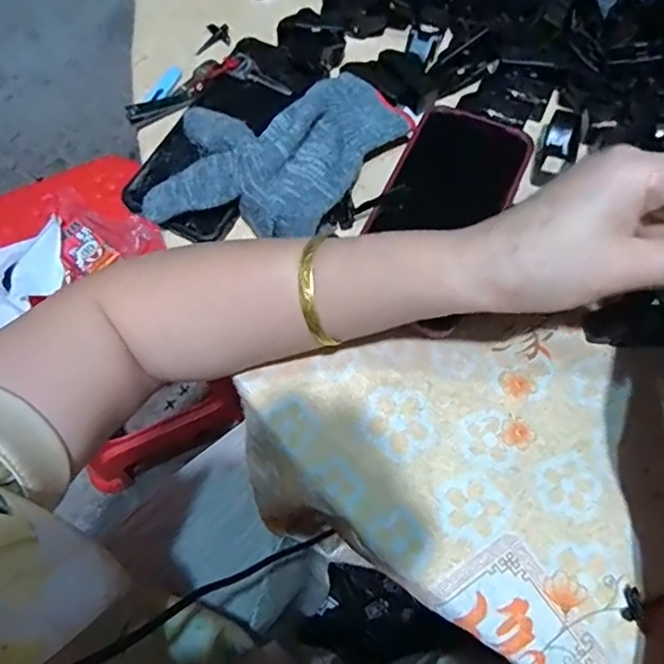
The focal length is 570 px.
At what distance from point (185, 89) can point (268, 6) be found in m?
0.106

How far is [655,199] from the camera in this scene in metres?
0.234

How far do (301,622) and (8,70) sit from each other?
161.6cm

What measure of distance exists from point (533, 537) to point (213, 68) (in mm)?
380

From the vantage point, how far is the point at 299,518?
21.86 inches

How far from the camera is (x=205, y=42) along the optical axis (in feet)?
1.456

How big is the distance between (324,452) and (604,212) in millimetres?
183

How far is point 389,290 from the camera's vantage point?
263 millimetres

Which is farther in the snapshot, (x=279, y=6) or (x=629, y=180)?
(x=279, y=6)

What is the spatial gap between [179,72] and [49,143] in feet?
4.203

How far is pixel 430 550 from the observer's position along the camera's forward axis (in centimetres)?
30.0

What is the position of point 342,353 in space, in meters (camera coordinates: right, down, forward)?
(0.006, 0.013, 0.343)

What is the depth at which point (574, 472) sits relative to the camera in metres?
0.316

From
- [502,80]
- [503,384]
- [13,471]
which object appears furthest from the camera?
[502,80]

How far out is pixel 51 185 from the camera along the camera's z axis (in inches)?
30.87

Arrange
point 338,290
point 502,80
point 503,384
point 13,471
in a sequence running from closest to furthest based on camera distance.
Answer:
1. point 13,471
2. point 338,290
3. point 503,384
4. point 502,80

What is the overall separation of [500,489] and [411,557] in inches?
2.46

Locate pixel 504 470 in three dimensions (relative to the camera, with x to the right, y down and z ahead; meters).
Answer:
(0.096, 0.078, 0.318)

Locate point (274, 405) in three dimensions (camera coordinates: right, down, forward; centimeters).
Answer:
(-3.4, 4.3, 33.1)

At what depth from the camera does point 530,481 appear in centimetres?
31.5

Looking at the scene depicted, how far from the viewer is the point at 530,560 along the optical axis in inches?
11.79

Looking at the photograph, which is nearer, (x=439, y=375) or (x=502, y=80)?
(x=439, y=375)

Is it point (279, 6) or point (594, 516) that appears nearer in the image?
point (594, 516)
